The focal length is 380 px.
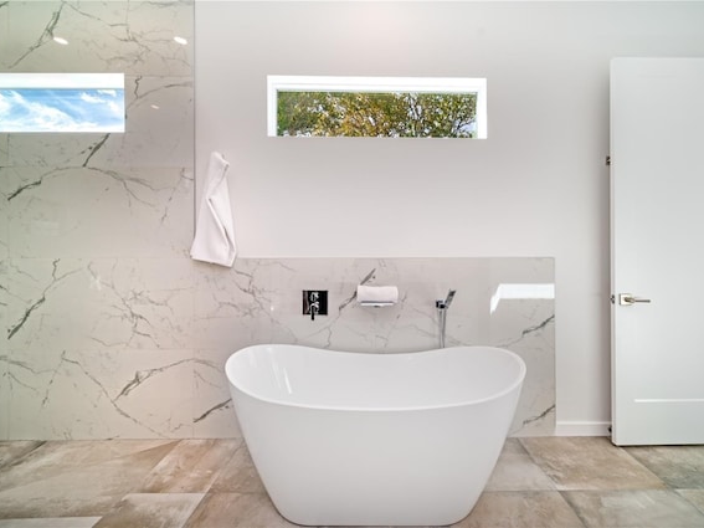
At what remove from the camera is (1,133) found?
2165mm

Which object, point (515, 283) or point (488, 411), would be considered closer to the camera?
point (488, 411)

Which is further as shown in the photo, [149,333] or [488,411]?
[149,333]

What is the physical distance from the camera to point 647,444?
82.2 inches

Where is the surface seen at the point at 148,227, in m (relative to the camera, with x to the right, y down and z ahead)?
(-1.20, -0.21, 2.32)

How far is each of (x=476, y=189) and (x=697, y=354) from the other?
5.14ft

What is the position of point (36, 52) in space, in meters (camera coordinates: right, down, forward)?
(-1.77, -1.19, 2.22)

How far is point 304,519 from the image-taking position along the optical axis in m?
1.55

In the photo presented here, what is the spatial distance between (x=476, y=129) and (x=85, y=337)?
8.75 ft

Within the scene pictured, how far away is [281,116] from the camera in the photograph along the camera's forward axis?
237 cm

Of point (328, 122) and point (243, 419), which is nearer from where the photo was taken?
point (243, 419)

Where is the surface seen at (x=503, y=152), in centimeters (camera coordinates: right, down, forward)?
(92, -68, 226)

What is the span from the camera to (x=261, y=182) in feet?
7.58

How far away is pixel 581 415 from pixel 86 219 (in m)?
3.19

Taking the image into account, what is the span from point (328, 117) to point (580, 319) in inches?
78.0

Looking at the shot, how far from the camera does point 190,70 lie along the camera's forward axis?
2298mm

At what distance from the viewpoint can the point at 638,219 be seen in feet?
6.89

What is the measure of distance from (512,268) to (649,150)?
1.01 meters

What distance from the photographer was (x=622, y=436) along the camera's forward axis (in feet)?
6.86

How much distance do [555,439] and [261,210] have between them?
223 centimetres

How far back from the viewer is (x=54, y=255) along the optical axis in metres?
2.29
